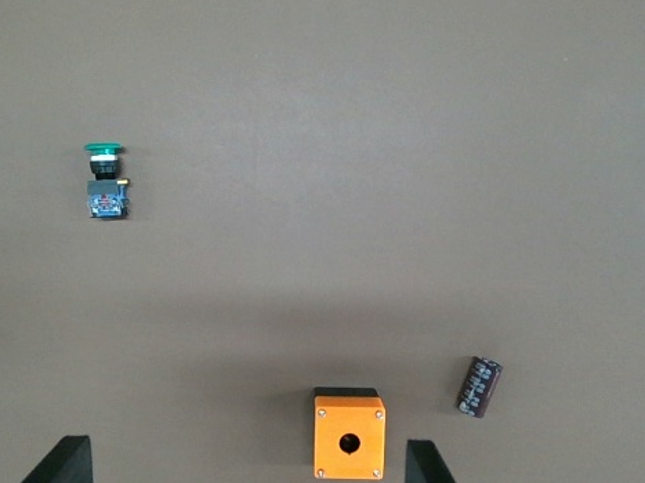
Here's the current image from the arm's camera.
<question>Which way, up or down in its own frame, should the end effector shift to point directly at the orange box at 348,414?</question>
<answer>You'd move down.</answer>
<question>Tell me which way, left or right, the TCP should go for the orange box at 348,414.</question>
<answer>Right, no doubt.</answer>
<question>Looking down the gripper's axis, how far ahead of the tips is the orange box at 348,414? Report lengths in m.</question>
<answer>About 0.373 meters, forward only.</answer>
